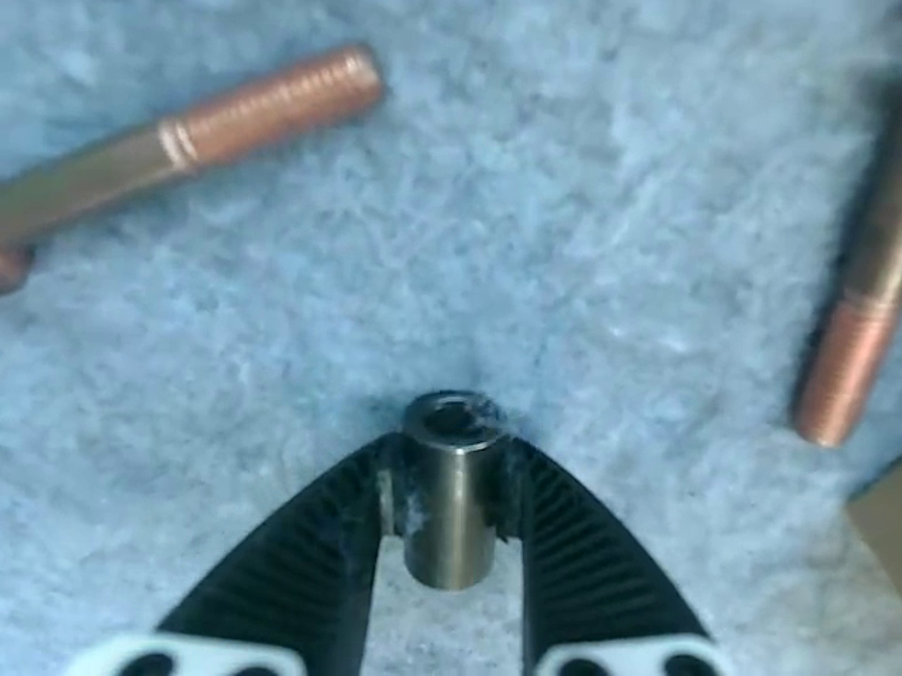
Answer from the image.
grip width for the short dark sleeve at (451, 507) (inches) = 0.9
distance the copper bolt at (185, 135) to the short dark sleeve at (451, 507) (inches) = 2.7
